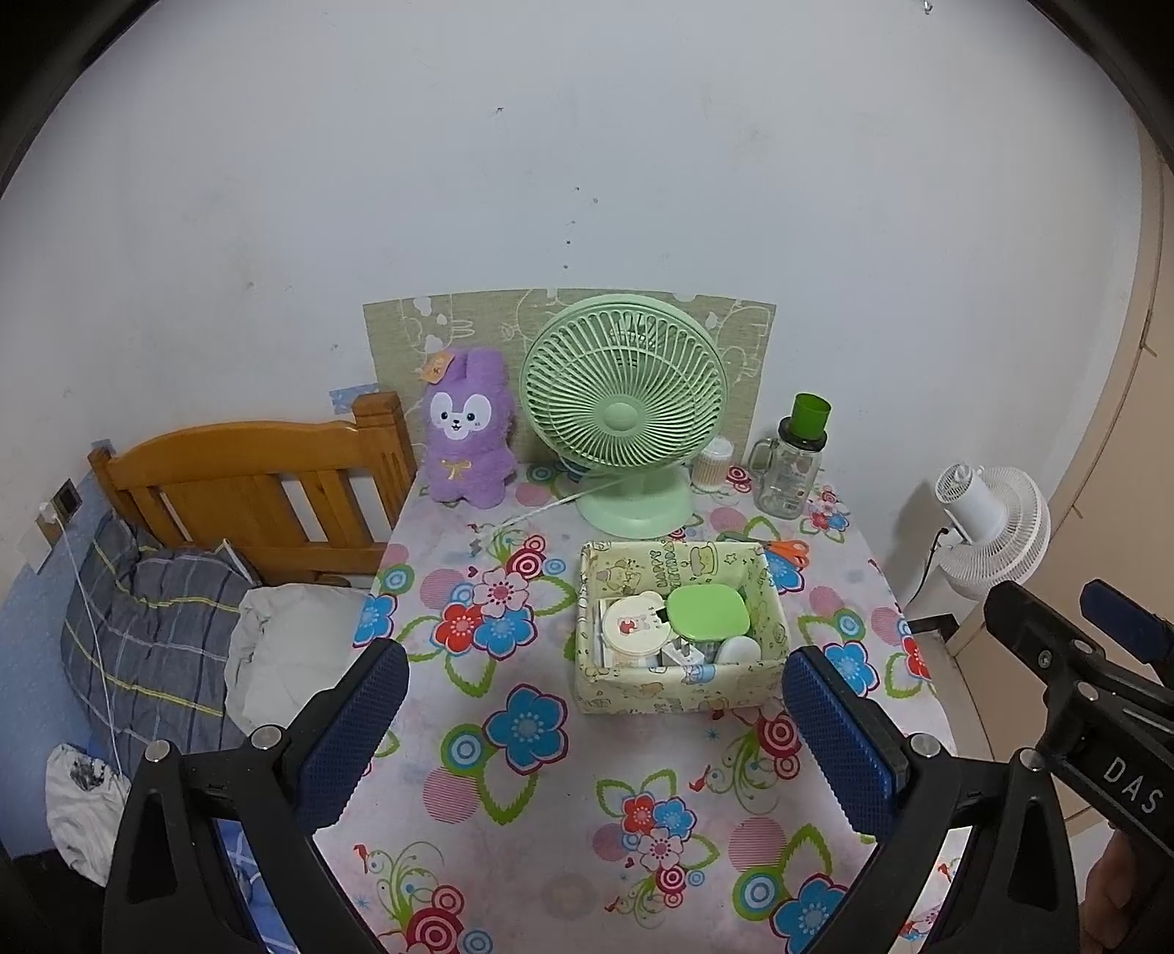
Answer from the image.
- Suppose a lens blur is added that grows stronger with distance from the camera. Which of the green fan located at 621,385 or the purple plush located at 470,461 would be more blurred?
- The purple plush.
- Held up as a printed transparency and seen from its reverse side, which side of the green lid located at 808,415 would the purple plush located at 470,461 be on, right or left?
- Right.
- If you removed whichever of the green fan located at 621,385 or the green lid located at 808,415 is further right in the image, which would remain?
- The green fan.
